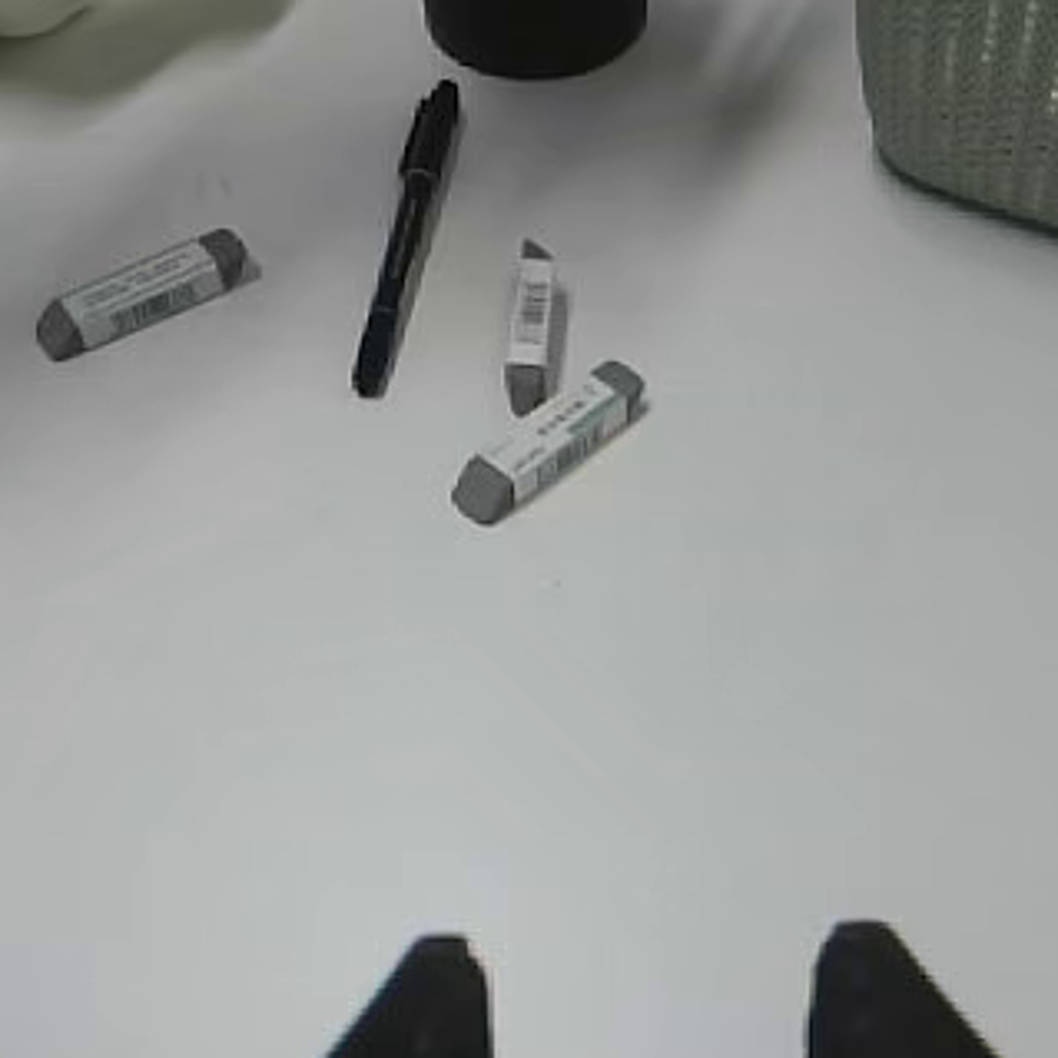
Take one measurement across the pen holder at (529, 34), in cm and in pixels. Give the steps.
Physical size ≈ 6.8 cm
Opposite edges: (432, 33), (638, 33)
Size in pixels = 638 − 432 = 206 px
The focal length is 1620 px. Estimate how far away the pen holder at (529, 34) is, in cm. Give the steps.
Distance = focal length × physical size ÷ size in pixels = 1620 × 6.8 ÷ 206 = 53.5 cm
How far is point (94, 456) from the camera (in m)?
0.442
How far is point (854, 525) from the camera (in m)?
0.432
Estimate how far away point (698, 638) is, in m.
0.410
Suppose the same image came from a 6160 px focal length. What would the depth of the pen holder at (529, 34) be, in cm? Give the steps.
Distance = focal length × physical size ÷ size in pixels = 6160 × 6.8 ÷ 206 = 203.3 cm
